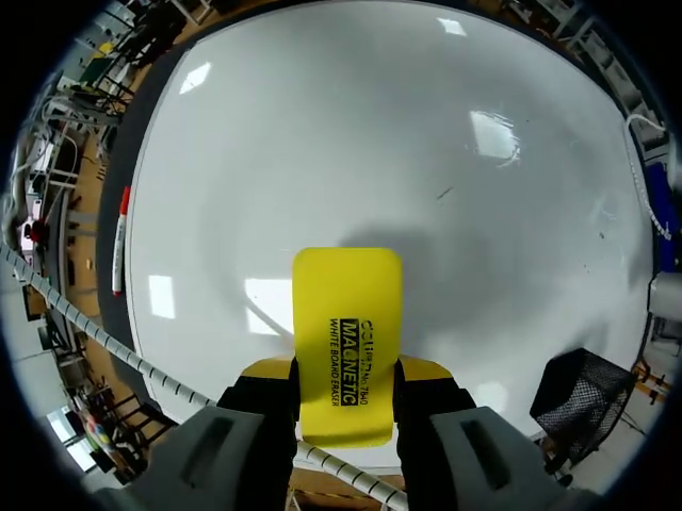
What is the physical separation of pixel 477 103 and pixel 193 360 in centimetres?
35.7

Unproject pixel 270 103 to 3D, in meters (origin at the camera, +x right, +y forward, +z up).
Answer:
(-0.068, 0.155, 0.139)

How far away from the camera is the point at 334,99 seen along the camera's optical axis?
150 millimetres

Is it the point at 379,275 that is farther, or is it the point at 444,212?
the point at 444,212

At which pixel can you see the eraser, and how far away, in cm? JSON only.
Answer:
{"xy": [346, 341], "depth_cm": 8.7}

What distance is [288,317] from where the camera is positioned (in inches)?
6.12

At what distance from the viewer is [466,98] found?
0.452ft

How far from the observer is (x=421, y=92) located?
142 millimetres

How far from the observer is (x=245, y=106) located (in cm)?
15.8

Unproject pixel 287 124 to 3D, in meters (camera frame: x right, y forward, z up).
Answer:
(-0.048, 0.154, 0.111)

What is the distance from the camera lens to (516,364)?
13.8cm

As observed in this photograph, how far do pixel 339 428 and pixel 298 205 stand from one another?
0.458 feet

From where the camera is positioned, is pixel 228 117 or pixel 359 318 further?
pixel 228 117

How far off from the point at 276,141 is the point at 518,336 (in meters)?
0.25

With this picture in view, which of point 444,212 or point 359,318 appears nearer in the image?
point 359,318

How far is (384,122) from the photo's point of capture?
0.15 meters

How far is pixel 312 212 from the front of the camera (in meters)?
0.15

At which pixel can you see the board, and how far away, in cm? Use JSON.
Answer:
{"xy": [426, 171], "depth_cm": 14.4}

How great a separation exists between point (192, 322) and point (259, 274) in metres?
0.09
